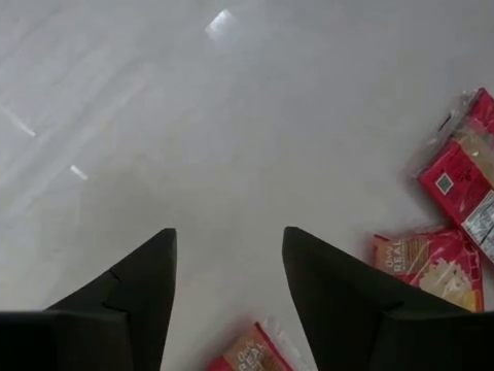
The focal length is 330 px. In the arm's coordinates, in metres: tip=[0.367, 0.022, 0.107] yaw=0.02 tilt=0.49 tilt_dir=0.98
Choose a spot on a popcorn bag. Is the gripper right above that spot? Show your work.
Popcorn bag: pixel (430, 259)
Where the gripper would land: (168, 226)
Gap right in the image ≈ 0.195 m
Gap up in the image ≈ -0.027 m
Image right, in the arm's axes = (cos(yaw), sin(yaw)) = (cos(0.02), sin(0.02)) = (1.000, 0.020)
Image up, in the arm's axes = (-sin(yaw), cos(yaw)) = (-0.020, 1.000)
Move = gap right × image right + gap up × image up = 0.195 × (1.000, 0.020) + (-0.027) × (-0.020, 1.000) = (0.196, -0.023) m
Target = tip + move = (0.367, 0.022) + (0.196, -0.023) = (0.563, -0.001) m
Length of the move = √(0.196² + (-0.023)²) = 0.197 m
Lined up (within 0.02 m)? 0.197 ≥ 0.02, so no
